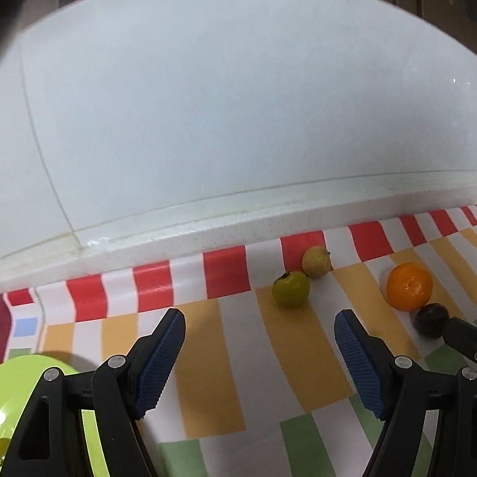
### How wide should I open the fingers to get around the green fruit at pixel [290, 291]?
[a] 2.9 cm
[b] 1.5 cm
[a]

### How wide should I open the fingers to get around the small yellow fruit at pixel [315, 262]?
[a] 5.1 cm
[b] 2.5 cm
[b]

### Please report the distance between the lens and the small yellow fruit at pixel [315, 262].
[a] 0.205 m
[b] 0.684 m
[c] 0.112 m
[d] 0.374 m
[a]

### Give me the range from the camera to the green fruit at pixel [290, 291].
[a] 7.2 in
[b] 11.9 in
[a]

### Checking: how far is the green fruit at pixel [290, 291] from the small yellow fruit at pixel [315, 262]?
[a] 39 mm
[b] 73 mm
[a]

